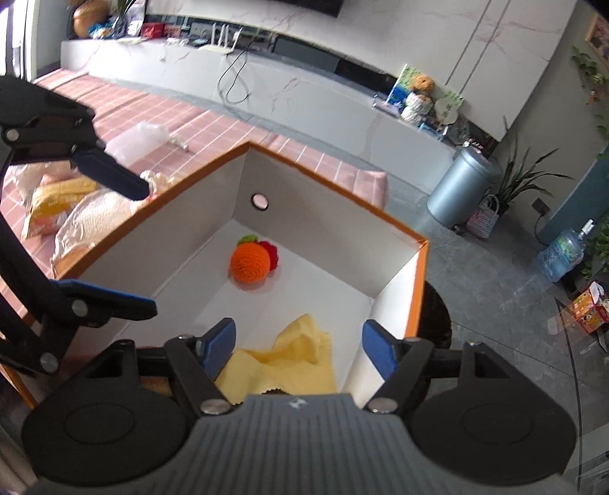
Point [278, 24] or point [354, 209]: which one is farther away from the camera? Point [278, 24].
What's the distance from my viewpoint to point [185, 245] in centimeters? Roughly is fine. 27 cm.
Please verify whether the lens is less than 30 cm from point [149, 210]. Yes.
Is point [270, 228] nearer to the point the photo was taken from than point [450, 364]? No.
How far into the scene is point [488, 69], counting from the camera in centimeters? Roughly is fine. 108 cm.
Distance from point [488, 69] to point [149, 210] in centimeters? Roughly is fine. 177 cm.
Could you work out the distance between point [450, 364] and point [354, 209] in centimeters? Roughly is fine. 21 cm.
